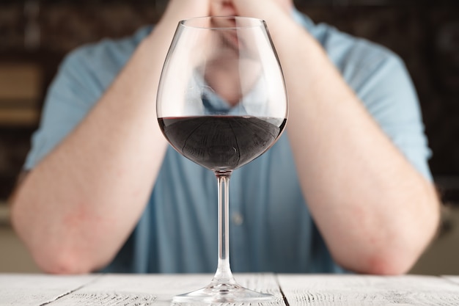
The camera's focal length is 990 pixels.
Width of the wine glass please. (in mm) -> About 96 mm
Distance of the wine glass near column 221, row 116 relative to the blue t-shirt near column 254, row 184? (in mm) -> About 442 mm
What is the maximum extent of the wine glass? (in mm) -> About 209 mm
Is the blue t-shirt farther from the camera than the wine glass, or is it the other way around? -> The blue t-shirt
